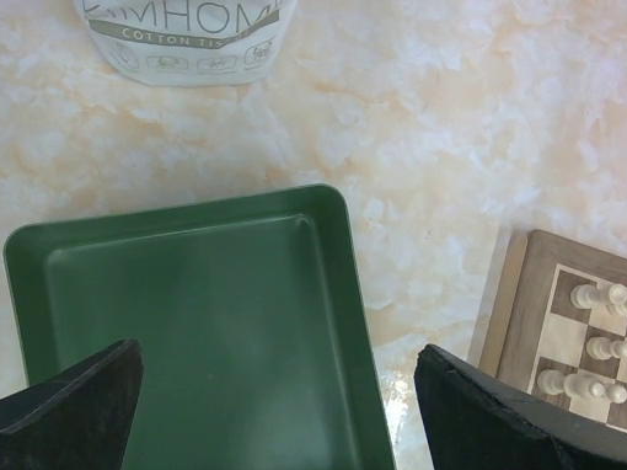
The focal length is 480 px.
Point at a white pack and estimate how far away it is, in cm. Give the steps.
Pixel: (160, 42)
Endpoints: (96, 43), (280, 43)
Size in the image = 280 - 96 = 184 px
Real size ≈ 10.8 cm
Distance = focal length × real size / size in the image = 480 × 10.8 / 184 = 28.2 cm
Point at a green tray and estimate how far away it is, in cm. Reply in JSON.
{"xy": [258, 449], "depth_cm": 30.8}
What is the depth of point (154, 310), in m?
0.304
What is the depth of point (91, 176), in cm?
30.4
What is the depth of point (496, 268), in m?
0.344
